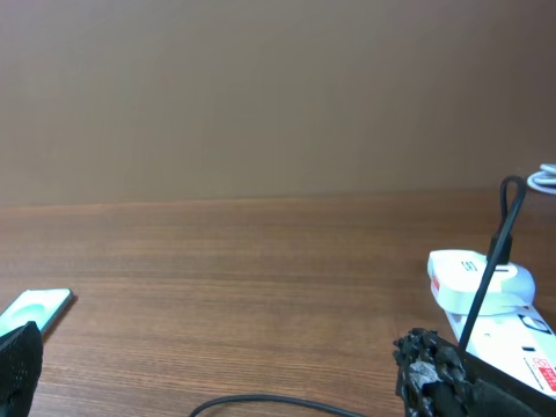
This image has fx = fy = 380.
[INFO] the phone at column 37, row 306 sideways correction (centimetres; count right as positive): -21.0
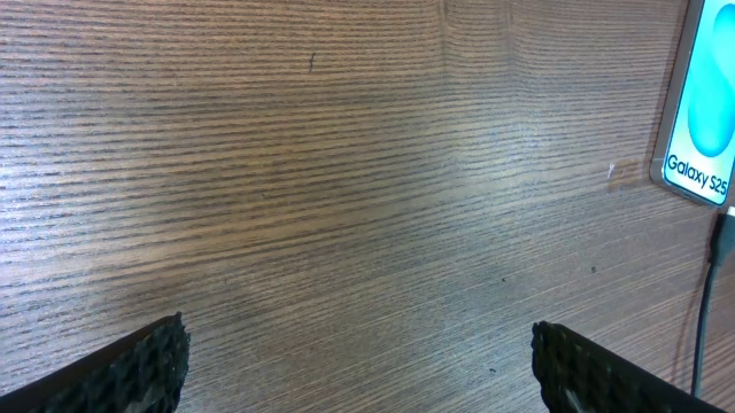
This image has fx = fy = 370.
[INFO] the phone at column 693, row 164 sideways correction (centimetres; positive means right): 19.6
